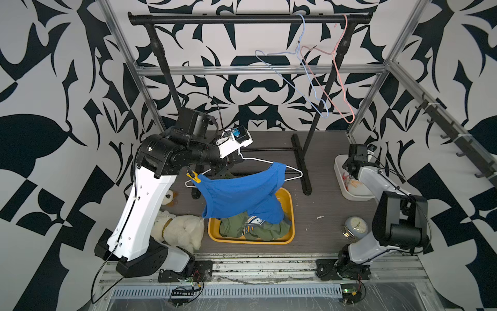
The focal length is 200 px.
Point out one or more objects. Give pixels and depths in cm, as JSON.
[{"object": "pink wire hanger", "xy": [347, 103], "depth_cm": 113.4}, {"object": "small round alarm clock", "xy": [354, 227], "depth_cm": 81.9}]
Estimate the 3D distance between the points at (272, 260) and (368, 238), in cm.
37.9
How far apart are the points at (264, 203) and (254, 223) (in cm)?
8.9
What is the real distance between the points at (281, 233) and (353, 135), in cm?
84.7
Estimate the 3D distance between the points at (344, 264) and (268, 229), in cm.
28.4
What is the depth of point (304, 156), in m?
1.039
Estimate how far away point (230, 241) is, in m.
0.795
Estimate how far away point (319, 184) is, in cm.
99.4
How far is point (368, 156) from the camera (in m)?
0.803
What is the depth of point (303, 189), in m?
0.975
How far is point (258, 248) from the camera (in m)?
0.813
